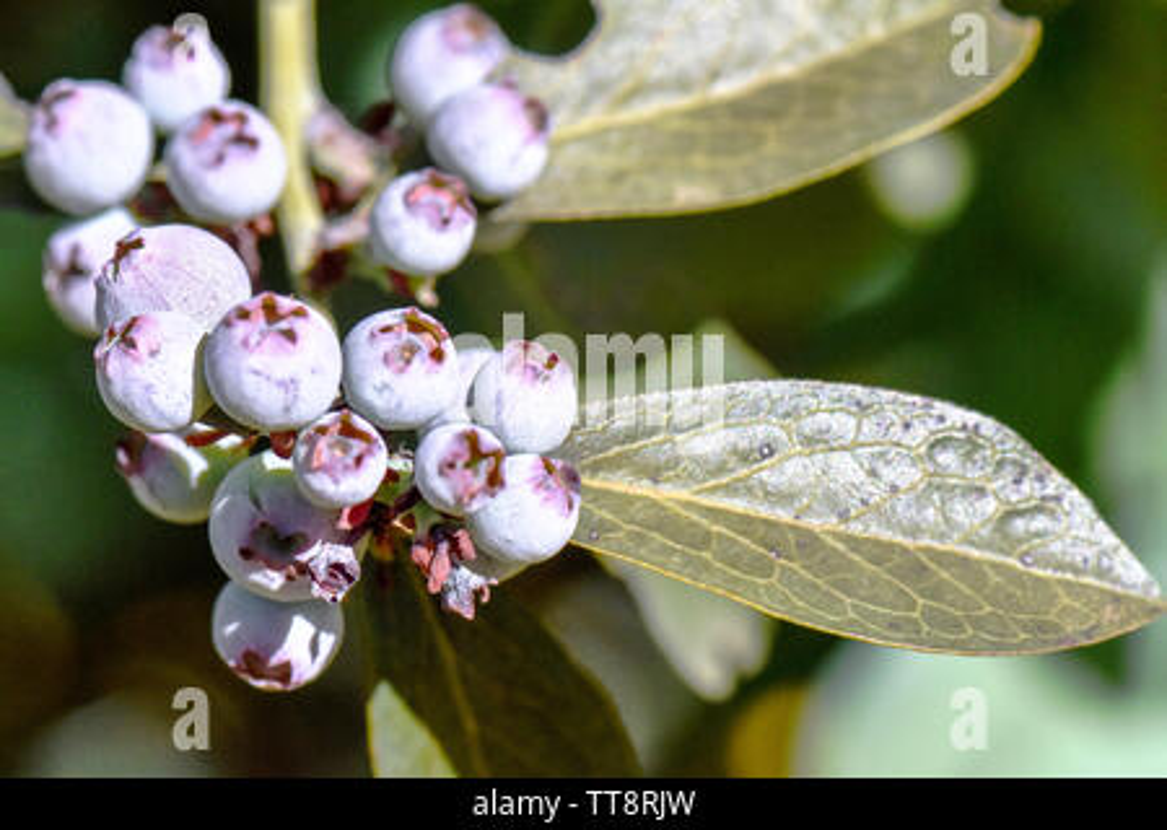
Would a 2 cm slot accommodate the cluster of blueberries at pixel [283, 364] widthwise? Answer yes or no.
No
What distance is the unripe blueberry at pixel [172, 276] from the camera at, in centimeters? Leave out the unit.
12.8
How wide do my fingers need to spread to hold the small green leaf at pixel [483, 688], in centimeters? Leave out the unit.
1.4
